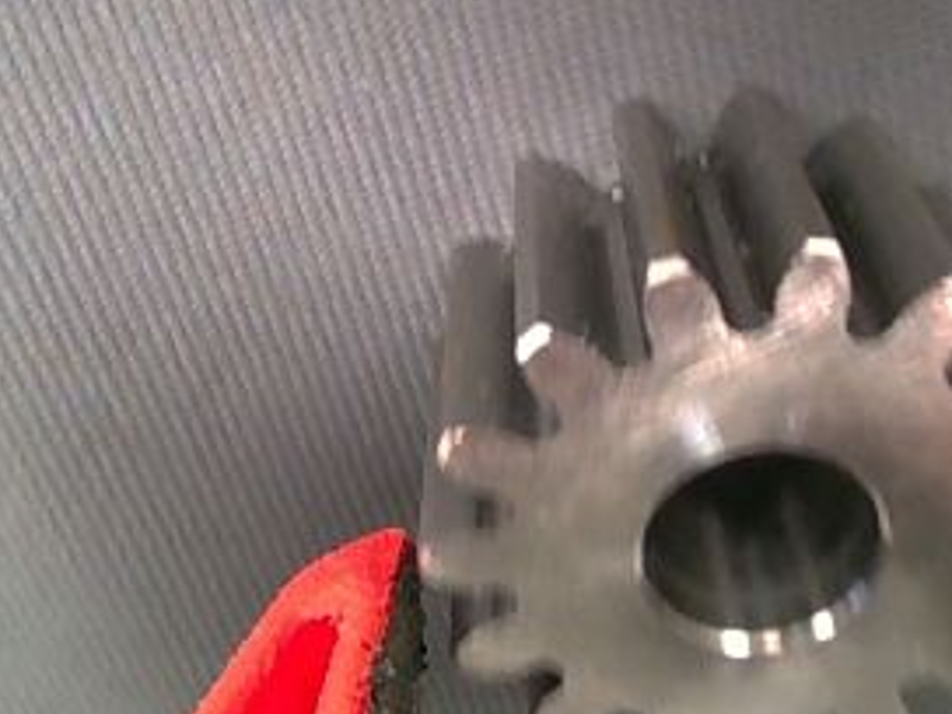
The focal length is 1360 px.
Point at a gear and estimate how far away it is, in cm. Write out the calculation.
Pixel: (743, 519)
Endpoints: (519, 198), (908, 712)
Apparent span = √((908 - 519)² + (712 - 198)²) = 645 px
Physical span ≈ 4.2 cm
Depth = focal length × physical span / apparent span = 1360 × 4.2 / 645 = 8.9 cm
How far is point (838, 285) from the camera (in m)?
0.074
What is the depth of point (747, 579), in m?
0.088
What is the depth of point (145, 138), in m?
0.093
